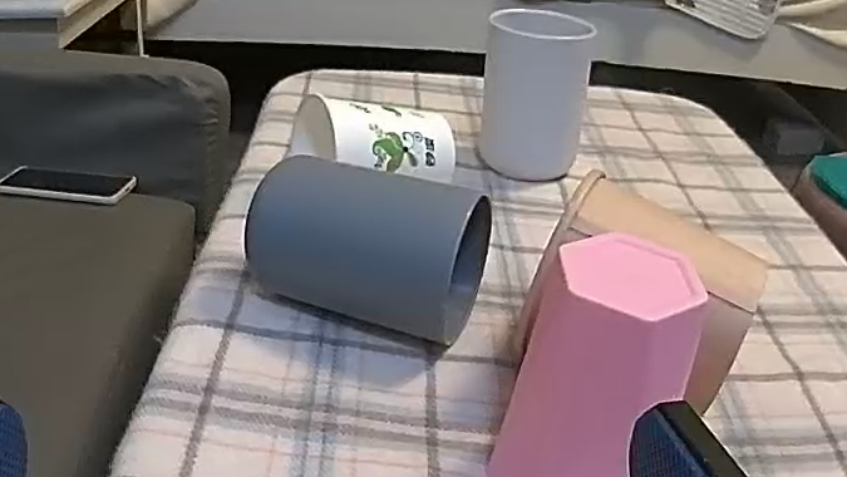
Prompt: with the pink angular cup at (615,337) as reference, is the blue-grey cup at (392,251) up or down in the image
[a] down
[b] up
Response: [b]

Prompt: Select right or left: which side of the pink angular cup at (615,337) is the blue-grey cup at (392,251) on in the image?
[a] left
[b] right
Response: [a]

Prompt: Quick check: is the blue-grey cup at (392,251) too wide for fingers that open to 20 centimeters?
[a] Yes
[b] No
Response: [b]

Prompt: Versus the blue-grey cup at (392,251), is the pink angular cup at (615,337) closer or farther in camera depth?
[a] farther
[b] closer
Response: [b]

